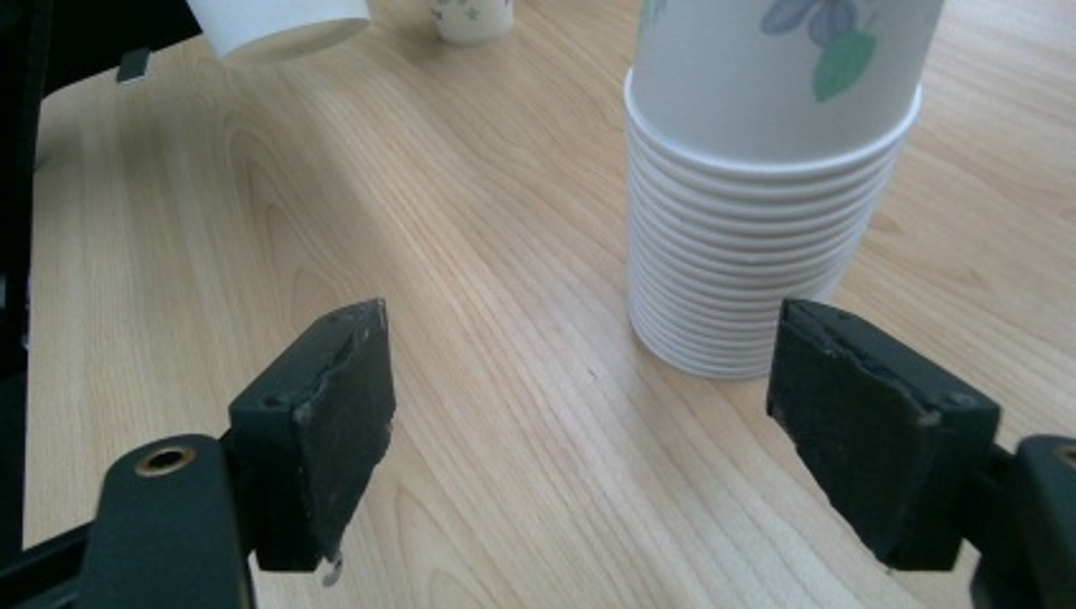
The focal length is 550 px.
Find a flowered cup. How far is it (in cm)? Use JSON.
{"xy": [775, 82], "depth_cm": 11.2}
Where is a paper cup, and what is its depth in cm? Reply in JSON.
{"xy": [260, 31], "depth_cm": 18.5}
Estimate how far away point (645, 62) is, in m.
0.13
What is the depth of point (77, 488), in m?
0.21
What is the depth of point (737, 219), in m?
0.14
